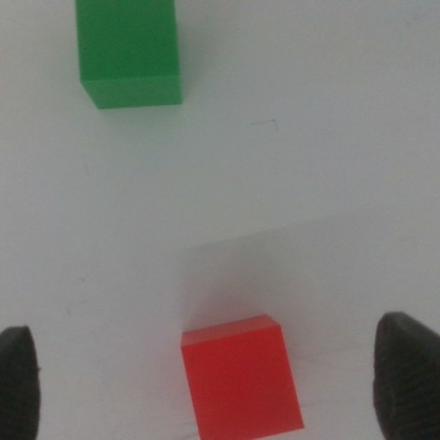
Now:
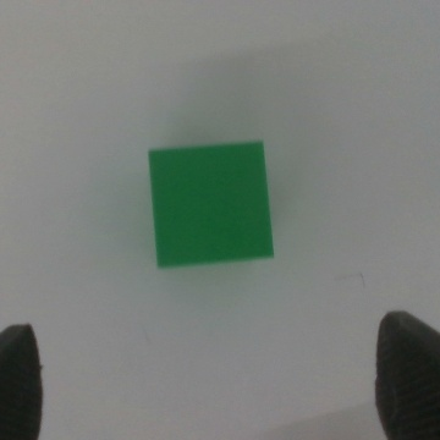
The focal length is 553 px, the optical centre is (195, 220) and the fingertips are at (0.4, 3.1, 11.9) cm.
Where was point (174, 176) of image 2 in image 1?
[94, 11]
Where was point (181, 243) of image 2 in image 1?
[100, 60]
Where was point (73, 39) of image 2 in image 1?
out of view
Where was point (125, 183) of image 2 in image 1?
[55, 28]
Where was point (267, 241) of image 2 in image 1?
[174, 66]
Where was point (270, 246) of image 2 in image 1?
[178, 72]
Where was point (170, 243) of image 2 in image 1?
[90, 59]
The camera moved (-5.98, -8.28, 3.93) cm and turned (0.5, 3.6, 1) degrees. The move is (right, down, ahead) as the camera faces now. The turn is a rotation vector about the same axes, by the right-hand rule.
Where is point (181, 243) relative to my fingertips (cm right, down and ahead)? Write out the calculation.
Match in image 1: (100, 60)
Lens distortion: small
Corrected for the turn = (100, 60) rotated by (-0.5, -3.6, -1) degrees = (61, 65)
Parallax in y = 65 − 243 = -178 px
Pixels from centre = 65 − 220 = -155 px
Depth = (focal length × move down − pixels from centre × move ahead) / parallax = (553 × (-8.28) − (-155) × 3.93) / (-178) = (-4578.84 − (-609.15)) / (-178) = -3969.69 / (-178) = 22.3 cm
Right of the camera = (x − centre x) × depth / focal length = (181 − 195) × 22.3 / 553 = -0.6 cm
Down from the camera = (y − centre y) × depth / focal length = (243 − 220) × 22.3 / 553 = 0.9 cm
From the fingertips = (right, down, depth) − fingertips = (-0.6, 0.9, 22.3) − (0.4, 3.1, 11.9) = (-1.0, -2.2, 10.4) cm
Between the fingers? no
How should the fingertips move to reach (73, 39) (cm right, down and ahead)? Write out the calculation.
Match in image 1: out of view, so can't triangulate
Estimated depth ≈ 28.3 cm
Right of the camera = (x − centre x) × depth / focal length = (73 − 195) × 28.3 / 553 = -6.2 cm
Down from the camera = (y − centre y) × depth / focal length = (39 − 220) × 28.3 / 553 = -9.3 cm
From the fingertips = (right, down, depth) − fingertips = (-6.2, -9.3, 28.3) − (0.4, 3.1, 11.9) = (-6.6, -12.4, 16.4) cm
Between the fingers? no
